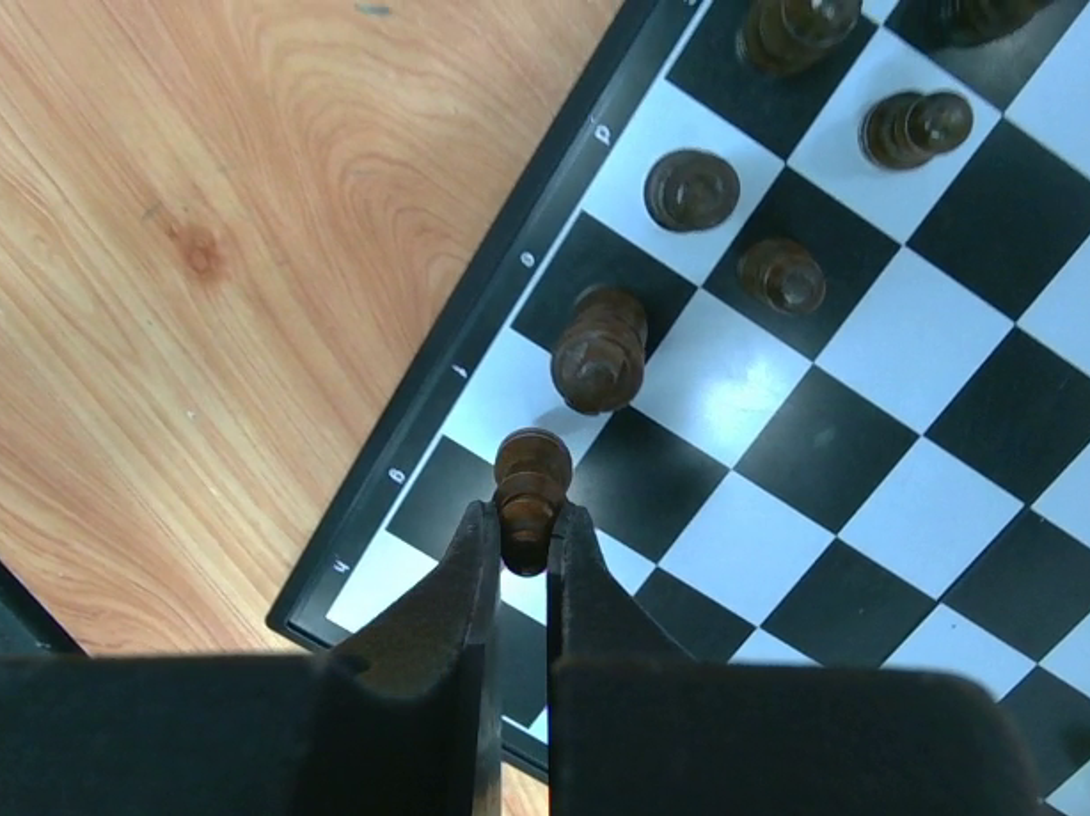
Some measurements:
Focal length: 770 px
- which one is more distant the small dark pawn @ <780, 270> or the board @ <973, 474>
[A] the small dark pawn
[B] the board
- [B]
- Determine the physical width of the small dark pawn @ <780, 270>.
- 0.013 m
